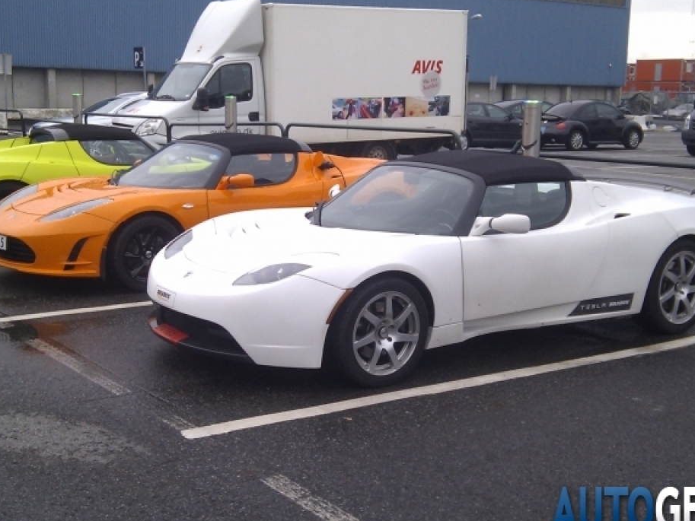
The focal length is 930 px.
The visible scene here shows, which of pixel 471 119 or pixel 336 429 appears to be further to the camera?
pixel 471 119

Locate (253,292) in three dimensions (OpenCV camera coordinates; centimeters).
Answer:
(-54, 18, 531)

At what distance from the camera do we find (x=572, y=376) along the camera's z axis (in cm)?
597

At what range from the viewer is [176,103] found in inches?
661

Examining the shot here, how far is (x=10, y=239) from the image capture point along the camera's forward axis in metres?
7.71

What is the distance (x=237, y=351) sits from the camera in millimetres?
5373

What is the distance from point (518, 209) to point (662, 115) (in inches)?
1949

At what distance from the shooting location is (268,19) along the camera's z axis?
17.2 m

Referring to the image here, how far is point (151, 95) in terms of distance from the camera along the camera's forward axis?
1779cm

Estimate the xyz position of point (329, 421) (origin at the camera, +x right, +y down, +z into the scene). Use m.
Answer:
(-0.09, 0.87, 5.01)

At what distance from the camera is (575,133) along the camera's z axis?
28966 millimetres

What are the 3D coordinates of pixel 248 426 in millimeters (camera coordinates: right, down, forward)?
(-520, 871, 4888)

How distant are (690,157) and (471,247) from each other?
22920 mm

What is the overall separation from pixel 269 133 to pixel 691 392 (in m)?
11.7

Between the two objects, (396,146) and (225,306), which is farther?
(396,146)

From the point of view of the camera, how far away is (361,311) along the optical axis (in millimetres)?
5438

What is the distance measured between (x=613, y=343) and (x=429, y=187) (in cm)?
179

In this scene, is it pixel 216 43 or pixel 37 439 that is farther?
pixel 216 43

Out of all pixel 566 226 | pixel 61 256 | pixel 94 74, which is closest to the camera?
pixel 566 226

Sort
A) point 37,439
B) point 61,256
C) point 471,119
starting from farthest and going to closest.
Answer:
1. point 471,119
2. point 61,256
3. point 37,439

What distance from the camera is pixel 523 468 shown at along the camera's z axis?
4474mm

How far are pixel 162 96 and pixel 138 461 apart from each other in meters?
13.7

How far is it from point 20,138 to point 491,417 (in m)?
8.18
